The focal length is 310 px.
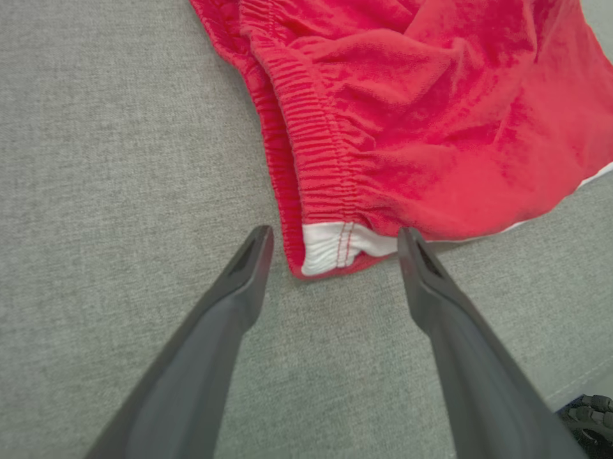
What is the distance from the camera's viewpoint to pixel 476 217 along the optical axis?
0.450 ft

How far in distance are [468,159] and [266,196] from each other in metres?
0.10

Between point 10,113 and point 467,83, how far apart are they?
213 millimetres

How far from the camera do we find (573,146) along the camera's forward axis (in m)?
0.18

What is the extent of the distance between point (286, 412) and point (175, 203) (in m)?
0.09

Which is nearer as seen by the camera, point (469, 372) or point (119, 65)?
point (469, 372)

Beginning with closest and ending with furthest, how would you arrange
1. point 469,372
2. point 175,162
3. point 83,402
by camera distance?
point 469,372
point 83,402
point 175,162

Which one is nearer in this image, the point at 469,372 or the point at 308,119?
the point at 469,372

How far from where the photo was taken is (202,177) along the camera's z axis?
0.449 feet

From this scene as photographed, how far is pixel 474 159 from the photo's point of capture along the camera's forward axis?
0.15 meters

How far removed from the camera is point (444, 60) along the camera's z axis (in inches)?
5.09

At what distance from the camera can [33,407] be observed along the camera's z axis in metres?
0.10

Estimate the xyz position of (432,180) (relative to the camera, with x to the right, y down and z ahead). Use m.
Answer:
(0.057, -0.022, 0.135)

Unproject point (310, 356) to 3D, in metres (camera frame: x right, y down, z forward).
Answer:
(0.002, 0.051, 0.126)

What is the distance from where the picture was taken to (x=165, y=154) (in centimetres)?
13.7

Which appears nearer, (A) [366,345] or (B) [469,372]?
(B) [469,372]

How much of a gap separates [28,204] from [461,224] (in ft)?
0.57

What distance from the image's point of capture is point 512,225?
5.78 inches

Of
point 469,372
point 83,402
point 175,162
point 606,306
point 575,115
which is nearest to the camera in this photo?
point 469,372

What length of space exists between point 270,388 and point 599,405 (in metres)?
0.48

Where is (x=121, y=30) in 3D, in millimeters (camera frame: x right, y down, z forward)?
(-95, -102, 157)

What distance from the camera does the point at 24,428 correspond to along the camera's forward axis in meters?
0.10

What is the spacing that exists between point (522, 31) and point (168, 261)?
0.713ft
